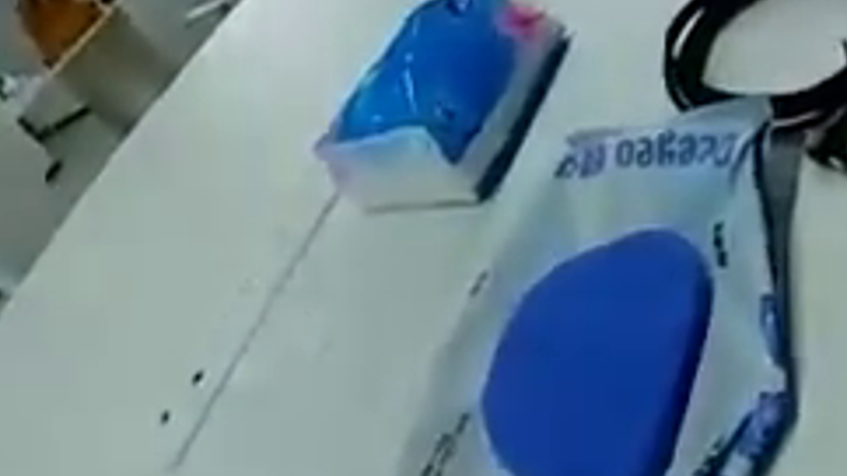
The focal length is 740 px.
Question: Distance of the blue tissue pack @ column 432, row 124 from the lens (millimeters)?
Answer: That's 379 mm.

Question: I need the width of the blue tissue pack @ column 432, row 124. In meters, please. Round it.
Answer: Best guess: 0.09 m.

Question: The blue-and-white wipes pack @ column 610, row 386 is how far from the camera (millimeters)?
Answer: Looks like 247 mm.

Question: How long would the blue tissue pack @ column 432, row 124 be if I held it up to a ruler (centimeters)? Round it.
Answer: Approximately 15 cm.

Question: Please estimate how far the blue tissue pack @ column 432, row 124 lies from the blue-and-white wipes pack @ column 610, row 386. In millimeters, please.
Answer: The distance is about 180 mm.

